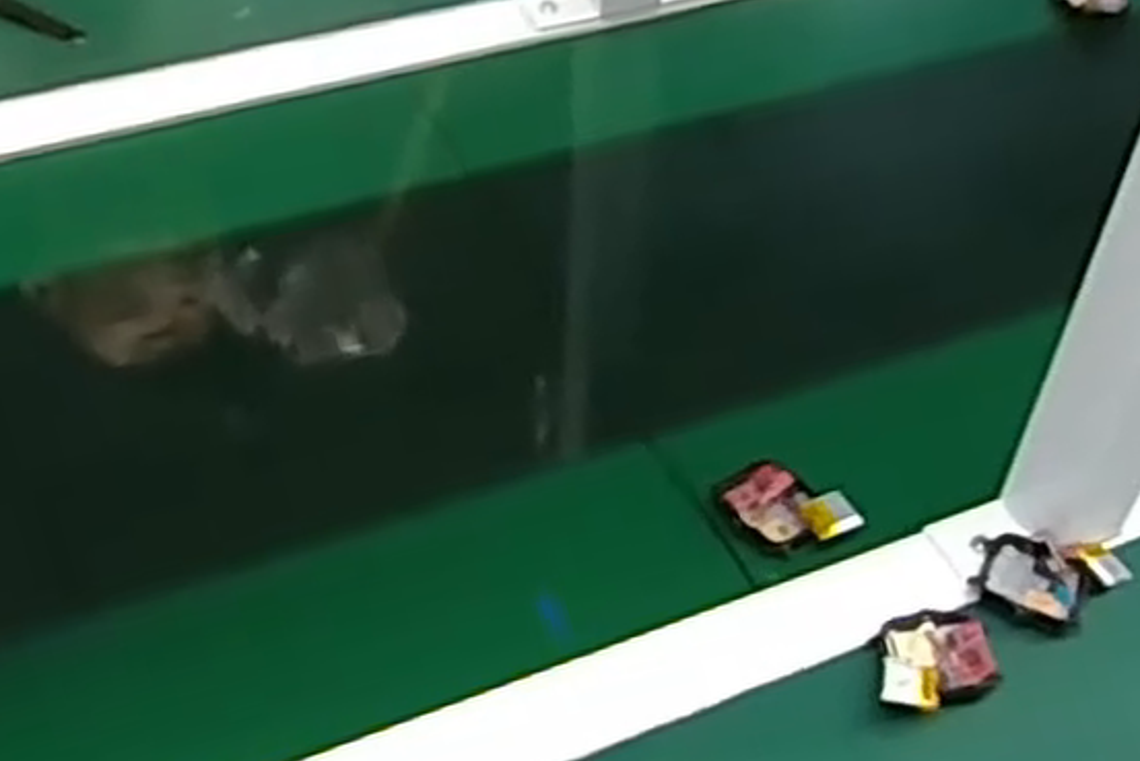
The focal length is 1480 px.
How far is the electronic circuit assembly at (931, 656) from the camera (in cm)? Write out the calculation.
Opposite edges: (879, 669), (1001, 669)
Physical size ≈ 4.9 cm
Apparent size = 1001 - 879 = 122 px
Distance = focal length · physical size / apparent size = 1480 · 4.9 / 122 = 59.4 cm
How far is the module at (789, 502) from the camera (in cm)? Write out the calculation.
Opposite edges: (725, 482), (847, 535)
Physical size ≈ 5.7 cm
Apparent size = √((847 - 725)² + (535 - 482)²) = 133 px
Distance = focal length · physical size / apparent size = 1480 · 5.7 / 133 = 63.4 cm
